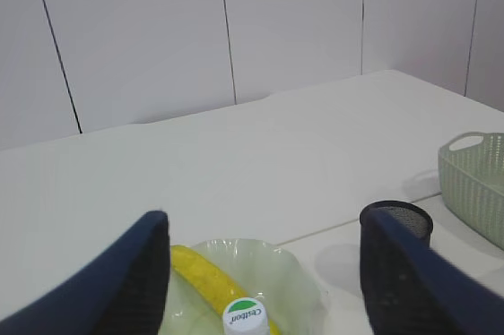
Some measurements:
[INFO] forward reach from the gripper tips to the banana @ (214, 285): 12.8 in
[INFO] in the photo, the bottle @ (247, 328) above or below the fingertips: below
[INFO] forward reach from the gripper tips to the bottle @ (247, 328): 5.4 in
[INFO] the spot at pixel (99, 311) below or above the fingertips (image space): below
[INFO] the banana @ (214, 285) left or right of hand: left
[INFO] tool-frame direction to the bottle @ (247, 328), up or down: down
